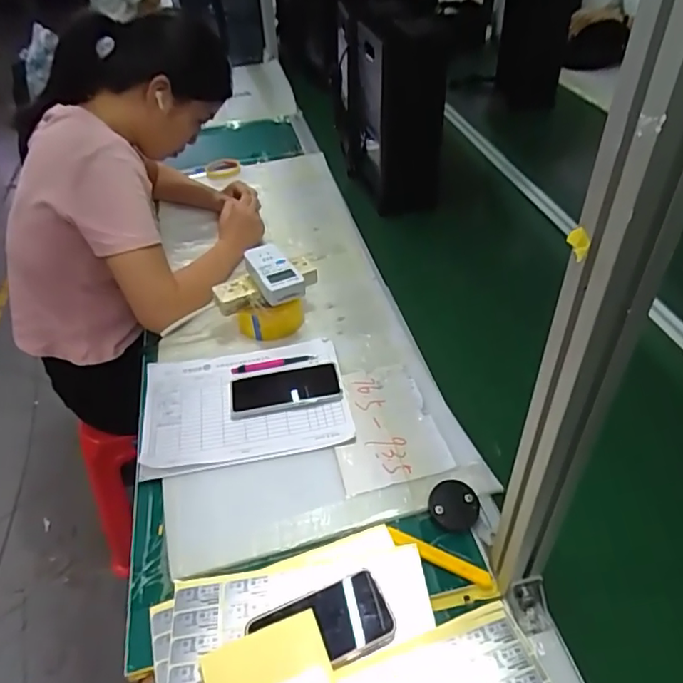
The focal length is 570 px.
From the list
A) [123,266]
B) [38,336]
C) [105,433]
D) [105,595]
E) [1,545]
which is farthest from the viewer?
[1,545]

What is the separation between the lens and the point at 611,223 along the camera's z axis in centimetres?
32.2

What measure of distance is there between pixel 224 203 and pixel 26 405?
124.6 cm

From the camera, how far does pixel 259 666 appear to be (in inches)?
22.12

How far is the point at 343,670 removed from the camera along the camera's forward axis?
56.9 centimetres

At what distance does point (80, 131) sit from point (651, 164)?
877 mm

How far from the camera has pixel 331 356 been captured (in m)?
0.893

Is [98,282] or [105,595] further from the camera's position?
[105,595]

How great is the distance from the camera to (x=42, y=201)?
34.87 inches

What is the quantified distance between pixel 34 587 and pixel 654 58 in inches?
64.25

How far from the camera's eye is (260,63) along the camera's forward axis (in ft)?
7.134

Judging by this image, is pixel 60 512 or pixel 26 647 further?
pixel 60 512

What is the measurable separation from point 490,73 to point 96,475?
5.590ft

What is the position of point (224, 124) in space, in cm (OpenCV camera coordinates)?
(-34.8, -64.8, 169.2)

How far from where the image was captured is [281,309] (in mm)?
943

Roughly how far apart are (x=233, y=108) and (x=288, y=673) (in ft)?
6.149

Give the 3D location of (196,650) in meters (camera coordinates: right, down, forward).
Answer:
(-0.150, 0.320, 0.587)

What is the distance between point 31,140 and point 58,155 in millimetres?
87

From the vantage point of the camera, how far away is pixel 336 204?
131.3 centimetres

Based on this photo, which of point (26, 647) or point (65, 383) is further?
point (26, 647)

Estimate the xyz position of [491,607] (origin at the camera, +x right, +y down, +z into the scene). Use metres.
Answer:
(0.160, 0.282, 0.603)

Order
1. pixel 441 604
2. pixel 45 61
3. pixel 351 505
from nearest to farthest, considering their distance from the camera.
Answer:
pixel 441 604 → pixel 351 505 → pixel 45 61

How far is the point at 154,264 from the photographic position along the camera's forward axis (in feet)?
3.033
